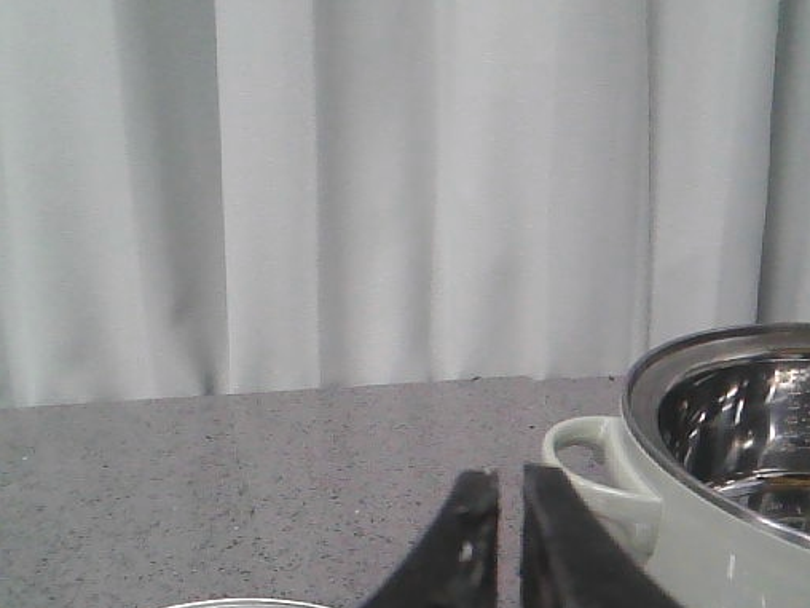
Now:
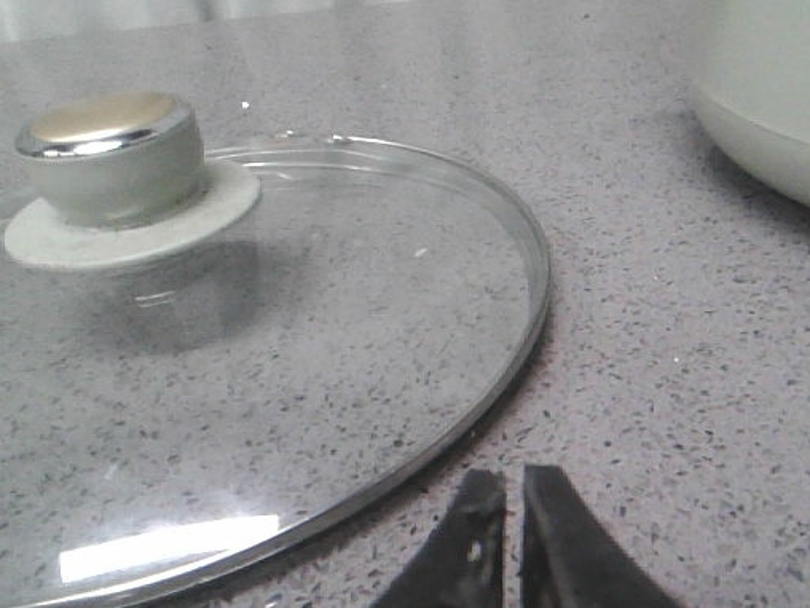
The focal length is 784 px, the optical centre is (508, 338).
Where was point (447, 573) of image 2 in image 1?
on the gripper
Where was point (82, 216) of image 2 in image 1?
out of view
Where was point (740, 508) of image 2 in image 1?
out of view
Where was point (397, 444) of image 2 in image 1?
out of view
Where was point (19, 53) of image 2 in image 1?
[36, 425]
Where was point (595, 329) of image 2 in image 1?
out of view
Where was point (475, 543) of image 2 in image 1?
on the gripper
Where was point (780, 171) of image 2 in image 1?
out of view
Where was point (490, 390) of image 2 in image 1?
out of view
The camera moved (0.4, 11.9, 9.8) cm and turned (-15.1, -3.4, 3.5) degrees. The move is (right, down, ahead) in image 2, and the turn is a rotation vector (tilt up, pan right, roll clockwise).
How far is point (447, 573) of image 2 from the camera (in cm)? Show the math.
Match in image 1: it moves with the camera, so can't triangulate
Depth by eye ~ 8.1 cm
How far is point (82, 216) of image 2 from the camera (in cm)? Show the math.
Match in image 1: out of view, so can't triangulate
Depth by eye ~ 21.4 cm
